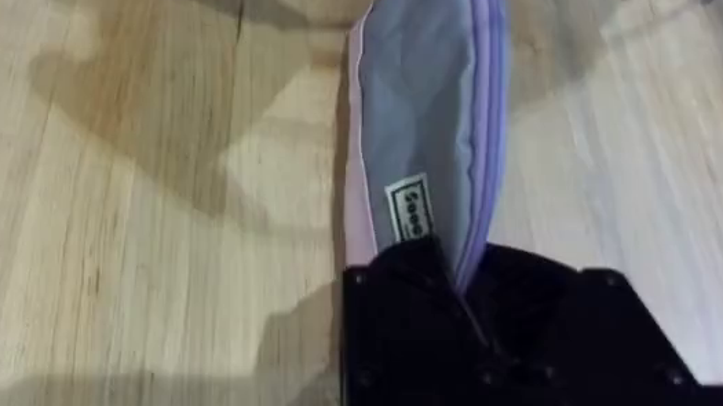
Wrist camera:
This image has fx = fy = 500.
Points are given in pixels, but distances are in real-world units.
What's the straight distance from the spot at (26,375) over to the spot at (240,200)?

12.2 centimeters.

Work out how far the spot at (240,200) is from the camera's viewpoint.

26.1 centimeters.

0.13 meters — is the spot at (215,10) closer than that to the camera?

No.

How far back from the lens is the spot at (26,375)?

20.3 centimeters.

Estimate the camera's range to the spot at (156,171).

25.3 centimeters.

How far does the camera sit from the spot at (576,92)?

36.9 centimeters.

